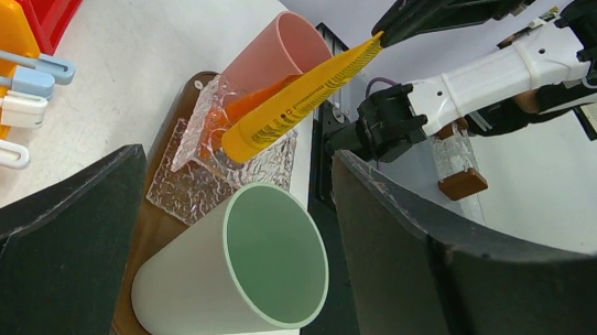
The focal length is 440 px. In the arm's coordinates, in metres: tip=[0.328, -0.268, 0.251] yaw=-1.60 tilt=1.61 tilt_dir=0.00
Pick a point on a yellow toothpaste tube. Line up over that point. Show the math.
Yellow toothpaste tube: at (259, 129)
Spot straight below the gripper: (7, 309)
Offset right in the image ≈ 0.087 m
Offset up in the image ≈ 0.111 m
Image right, in the arm's axes = (cos(yaw), sin(yaw)) = (cos(-1.60), sin(-1.60)) = (-0.029, -1.000)
Image up, in the arm's axes = (-sin(yaw), cos(yaw)) = (1.000, -0.029)
Move = offset right * image right + offset up * image up = 0.087 * (-0.029, -1.000) + 0.111 * (1.000, -0.029) = (0.108, -0.090) m
New position = tip + move = (0.328, -0.268) + (0.108, -0.090) = (0.436, -0.358) m
Length of the move = sqrt(0.108^2 + (-0.090)^2) = 0.141 m
Lined up before the move (within 0.02 m)? 0.141 >= 0.02, so no
